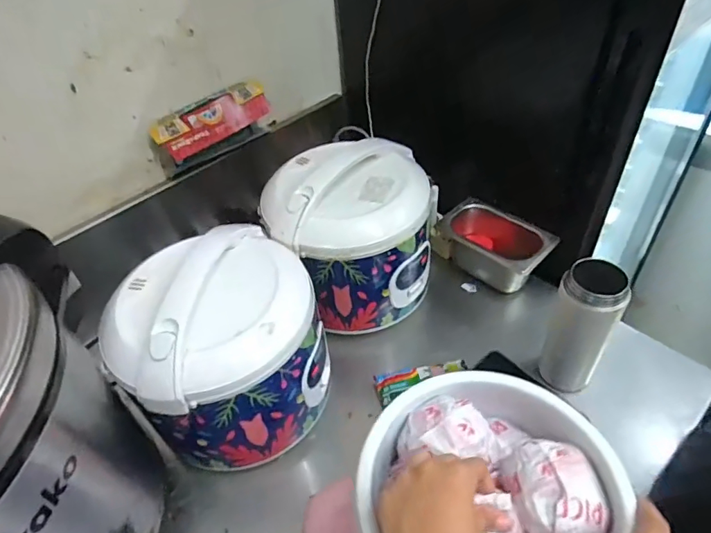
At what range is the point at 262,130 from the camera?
0.892 metres

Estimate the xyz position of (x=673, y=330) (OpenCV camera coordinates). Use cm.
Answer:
(82.2, 16.6, 125.5)

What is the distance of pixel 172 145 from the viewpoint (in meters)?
0.743

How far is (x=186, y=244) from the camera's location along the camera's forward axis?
0.618 meters

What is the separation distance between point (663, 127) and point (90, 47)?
1.080 metres

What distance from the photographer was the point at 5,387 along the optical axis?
1.213ft

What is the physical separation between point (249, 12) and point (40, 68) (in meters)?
0.328

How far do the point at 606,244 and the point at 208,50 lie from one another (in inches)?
39.83

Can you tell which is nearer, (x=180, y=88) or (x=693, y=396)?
(x=693, y=396)

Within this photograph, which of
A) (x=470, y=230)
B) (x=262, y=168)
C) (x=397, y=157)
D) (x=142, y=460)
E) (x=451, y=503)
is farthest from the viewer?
(x=262, y=168)

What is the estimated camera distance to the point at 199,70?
76.3 centimetres

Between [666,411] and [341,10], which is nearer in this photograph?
[666,411]

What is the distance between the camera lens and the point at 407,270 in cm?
71.3

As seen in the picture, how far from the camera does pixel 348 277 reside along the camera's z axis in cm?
67.7

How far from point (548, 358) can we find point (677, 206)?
0.677m

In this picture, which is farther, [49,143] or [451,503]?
[49,143]

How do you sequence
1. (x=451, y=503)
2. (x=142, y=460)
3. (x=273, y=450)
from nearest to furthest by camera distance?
(x=451, y=503)
(x=142, y=460)
(x=273, y=450)

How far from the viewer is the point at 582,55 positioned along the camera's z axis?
2.060 ft

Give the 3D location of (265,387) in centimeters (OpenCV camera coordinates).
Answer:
(-10.0, 13.5, 54.0)

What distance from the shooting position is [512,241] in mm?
824

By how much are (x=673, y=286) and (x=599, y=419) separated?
28.29 inches

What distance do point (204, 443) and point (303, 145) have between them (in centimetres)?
69.1

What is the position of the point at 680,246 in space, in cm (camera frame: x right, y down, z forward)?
(78.4, -4.9, 117.1)
